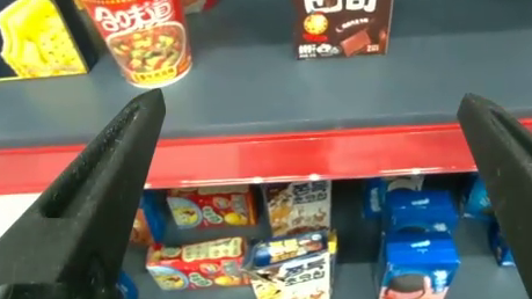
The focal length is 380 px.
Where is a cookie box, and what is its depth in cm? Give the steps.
Location: (298, 201)
Edges: (268, 210), (329, 206)
Size in the image = √((329 − 268)² + (210 − 206)²) = 61 px
True size ≈ 10.3 cm
Depth = focal length × true size / size in the image = 380 × 10.3 / 61 = 64.2 cm
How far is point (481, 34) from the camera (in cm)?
39.7
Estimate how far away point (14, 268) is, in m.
0.067
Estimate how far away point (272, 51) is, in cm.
39.1
